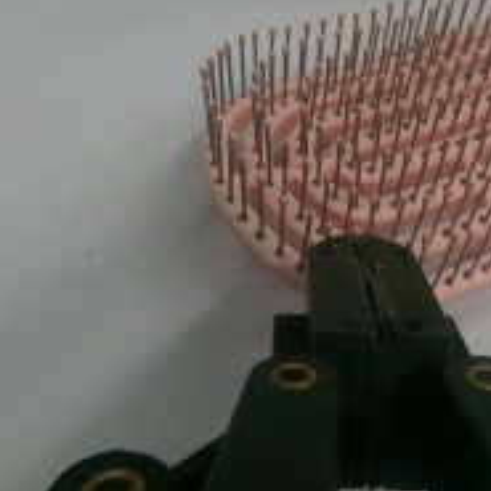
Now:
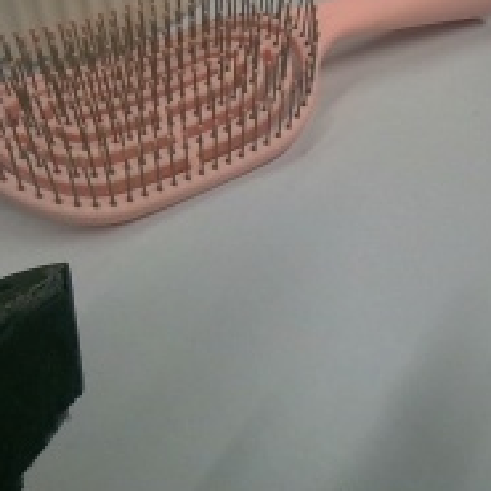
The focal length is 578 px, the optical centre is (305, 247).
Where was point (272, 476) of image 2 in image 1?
out of view
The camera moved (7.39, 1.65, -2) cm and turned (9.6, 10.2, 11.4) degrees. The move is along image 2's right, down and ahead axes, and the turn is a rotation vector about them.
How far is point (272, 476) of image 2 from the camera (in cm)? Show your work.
Match in image 1: out of view, so can't triangulate
Depth: about 13.6 cm
